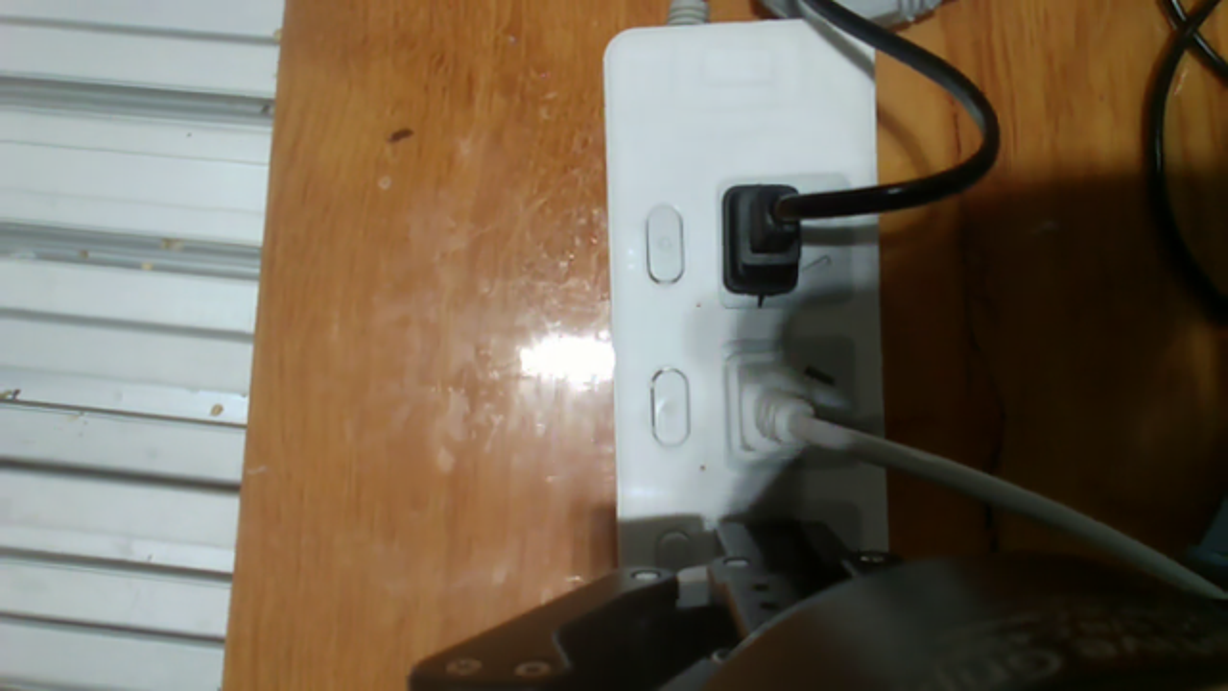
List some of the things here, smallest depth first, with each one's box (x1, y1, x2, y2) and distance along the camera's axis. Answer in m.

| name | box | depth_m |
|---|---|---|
| black power plug | [723, 184, 802, 299] | 0.206 |
| white power plug | [725, 349, 856, 465] | 0.219 |
| white power strip | [604, 21, 886, 568] | 0.219 |
| black cable | [1145, 0, 1228, 319] | 0.240 |

